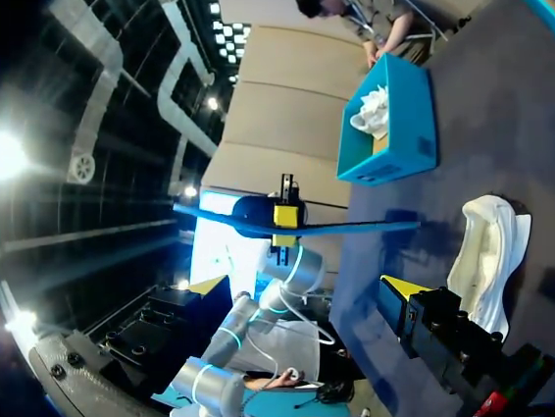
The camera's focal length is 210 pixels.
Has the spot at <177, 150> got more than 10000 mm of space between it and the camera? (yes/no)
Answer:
no
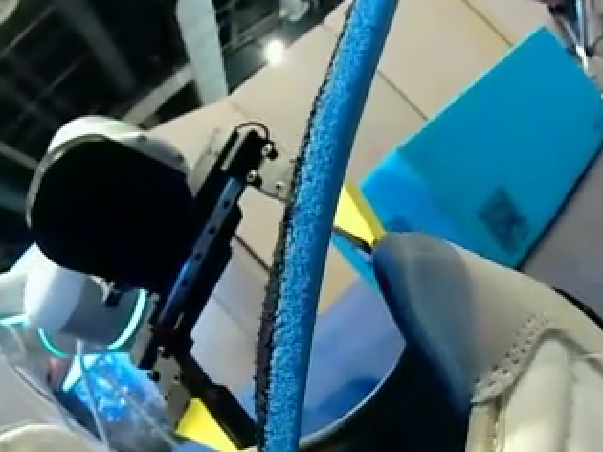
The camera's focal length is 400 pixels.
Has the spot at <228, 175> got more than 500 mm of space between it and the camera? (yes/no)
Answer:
no
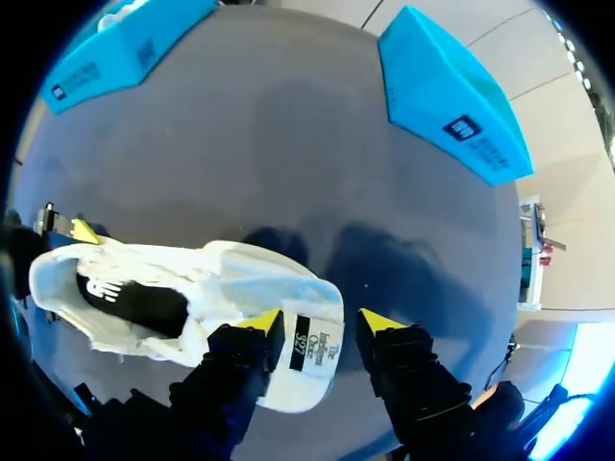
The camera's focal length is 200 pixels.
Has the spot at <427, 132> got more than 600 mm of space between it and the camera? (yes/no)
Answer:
no
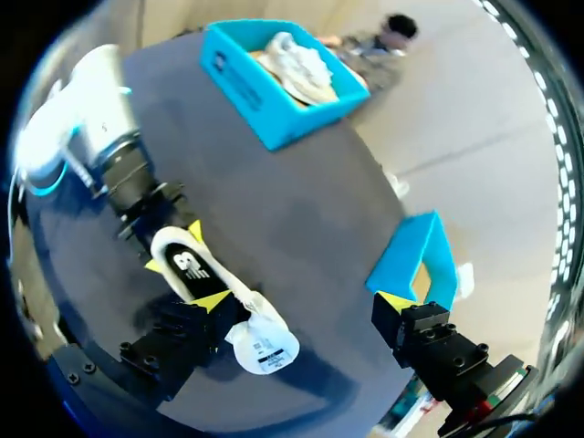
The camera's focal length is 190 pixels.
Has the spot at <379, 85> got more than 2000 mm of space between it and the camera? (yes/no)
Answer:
no
